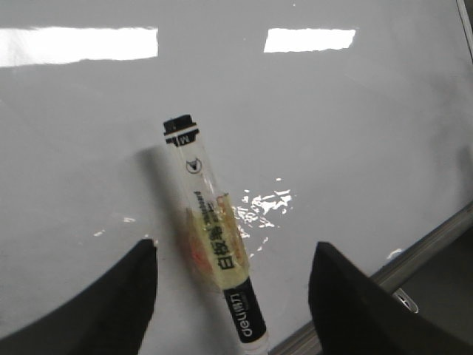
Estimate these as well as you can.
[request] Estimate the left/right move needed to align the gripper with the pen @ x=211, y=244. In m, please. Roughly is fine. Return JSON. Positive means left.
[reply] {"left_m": 0.01}
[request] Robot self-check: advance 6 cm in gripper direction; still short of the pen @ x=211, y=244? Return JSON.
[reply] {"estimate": false}
